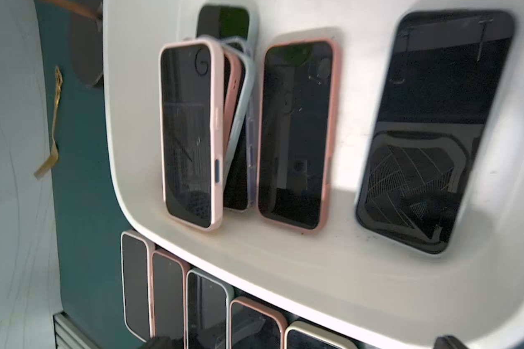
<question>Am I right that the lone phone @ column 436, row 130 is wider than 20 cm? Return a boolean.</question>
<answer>False</answer>
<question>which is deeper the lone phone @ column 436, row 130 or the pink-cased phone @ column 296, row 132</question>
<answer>The pink-cased phone.</answer>
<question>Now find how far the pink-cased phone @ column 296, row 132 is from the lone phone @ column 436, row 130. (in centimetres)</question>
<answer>Approx. 11.0 cm.</answer>
